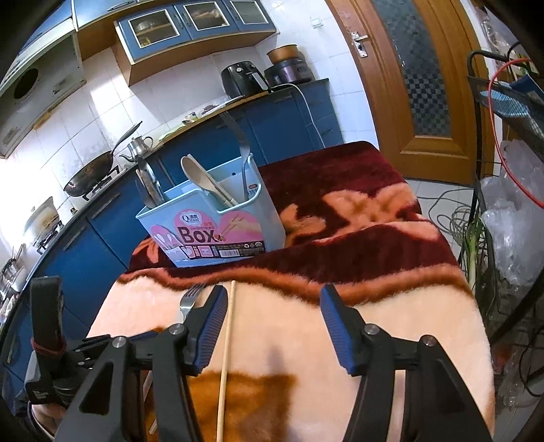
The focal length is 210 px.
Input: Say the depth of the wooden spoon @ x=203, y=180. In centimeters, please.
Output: 25.1 centimeters.
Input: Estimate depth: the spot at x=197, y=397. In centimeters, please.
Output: 13.4 centimeters.
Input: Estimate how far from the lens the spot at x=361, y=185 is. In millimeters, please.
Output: 280 millimeters.
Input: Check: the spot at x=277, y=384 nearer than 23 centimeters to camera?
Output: Yes.
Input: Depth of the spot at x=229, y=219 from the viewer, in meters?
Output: 0.229 meters.
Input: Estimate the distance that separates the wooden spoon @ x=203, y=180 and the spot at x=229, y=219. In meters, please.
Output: 0.070 meters.
